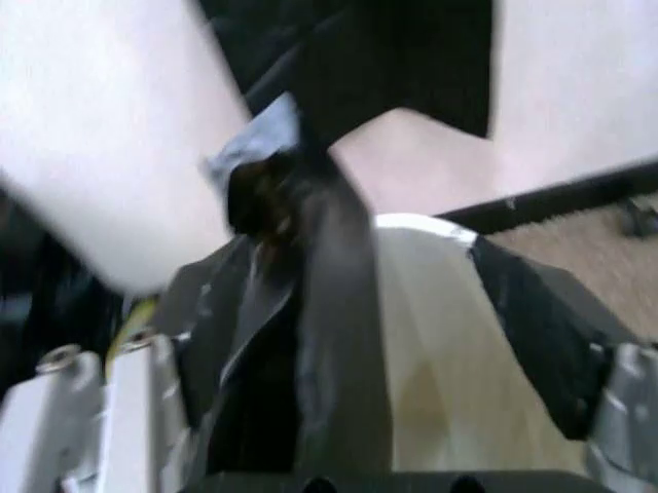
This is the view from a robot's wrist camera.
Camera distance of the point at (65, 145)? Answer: About 49.6 cm from the camera.
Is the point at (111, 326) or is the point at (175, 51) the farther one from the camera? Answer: I'd go with the point at (111, 326).
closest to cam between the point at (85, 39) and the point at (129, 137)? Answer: That's the point at (85, 39).
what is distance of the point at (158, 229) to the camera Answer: About 58.9 cm.
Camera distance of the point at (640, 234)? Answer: Its depth is about 45.6 cm.
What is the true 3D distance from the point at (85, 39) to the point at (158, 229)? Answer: roughly 24.8 cm
